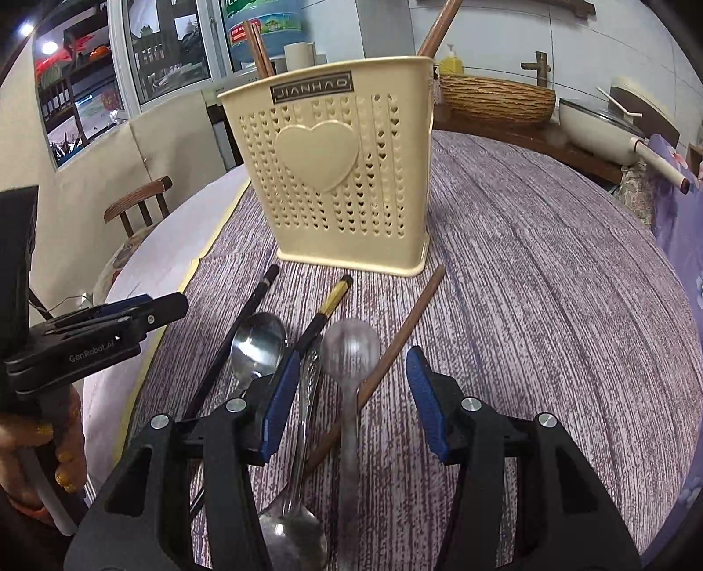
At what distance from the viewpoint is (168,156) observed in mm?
716

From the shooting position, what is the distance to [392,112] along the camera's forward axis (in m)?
0.12

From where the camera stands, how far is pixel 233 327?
0.615 ft

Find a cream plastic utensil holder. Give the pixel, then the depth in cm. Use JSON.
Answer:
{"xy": [343, 175], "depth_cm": 16.3}

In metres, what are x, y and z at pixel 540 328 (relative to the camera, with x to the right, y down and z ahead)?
(0.133, 0.032, 0.155)

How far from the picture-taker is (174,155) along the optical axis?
730 mm

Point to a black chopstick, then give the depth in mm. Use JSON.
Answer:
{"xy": [220, 359], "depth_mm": 170}

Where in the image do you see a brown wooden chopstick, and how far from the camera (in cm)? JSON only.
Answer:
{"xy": [395, 342], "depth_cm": 16.5}

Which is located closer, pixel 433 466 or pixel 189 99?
pixel 433 466

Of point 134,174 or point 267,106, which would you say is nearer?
point 267,106

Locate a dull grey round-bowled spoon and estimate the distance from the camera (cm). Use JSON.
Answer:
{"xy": [349, 346], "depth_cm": 16.4}

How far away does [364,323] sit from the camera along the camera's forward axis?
0.18 m

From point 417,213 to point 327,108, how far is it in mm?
88

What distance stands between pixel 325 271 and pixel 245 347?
0.10m

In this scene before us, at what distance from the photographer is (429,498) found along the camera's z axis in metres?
0.10

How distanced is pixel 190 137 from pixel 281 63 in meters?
0.43

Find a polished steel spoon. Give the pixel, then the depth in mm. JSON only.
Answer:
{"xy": [257, 342], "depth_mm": 153}

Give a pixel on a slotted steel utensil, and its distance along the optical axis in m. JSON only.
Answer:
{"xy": [307, 386], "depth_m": 0.151}

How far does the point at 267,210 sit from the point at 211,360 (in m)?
0.13

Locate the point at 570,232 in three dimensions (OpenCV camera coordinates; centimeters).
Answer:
(24.2, -5.7, 22.3)

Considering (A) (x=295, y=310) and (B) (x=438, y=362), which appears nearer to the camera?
(B) (x=438, y=362)

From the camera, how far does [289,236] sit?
0.22m

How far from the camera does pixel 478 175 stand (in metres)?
0.33
